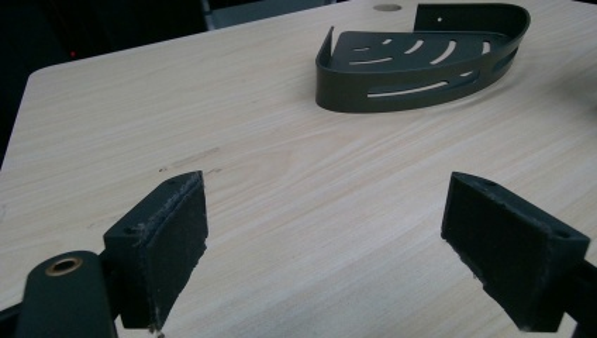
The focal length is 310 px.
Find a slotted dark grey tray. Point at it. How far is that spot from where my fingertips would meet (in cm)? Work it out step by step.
Where the fingertips would meet: pixel (324, 189), depth ≈ 11.4 cm
Slotted dark grey tray: pixel (389, 72), depth ≈ 27.1 cm
Ahead = object depth − fingertip depth = 27.1 − 11.4 = 15.7 cm
Right of the fingertips ≈ 7.1 cm
Down from the fingertips ≈ -9.3 cm
Total distance = √(ahead² + right² + down²) = √(15.7² + 7.1² + (-9.3)²) = 19.6 cm
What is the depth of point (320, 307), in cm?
16.0
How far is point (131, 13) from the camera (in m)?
1.110
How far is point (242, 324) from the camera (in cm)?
15.6
